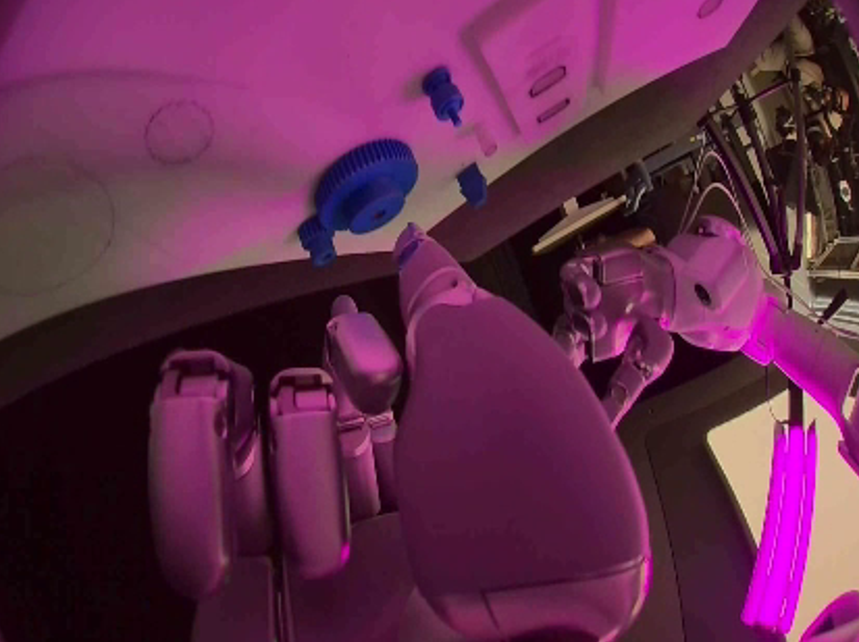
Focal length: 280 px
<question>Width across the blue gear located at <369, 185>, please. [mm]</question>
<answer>55 mm</answer>
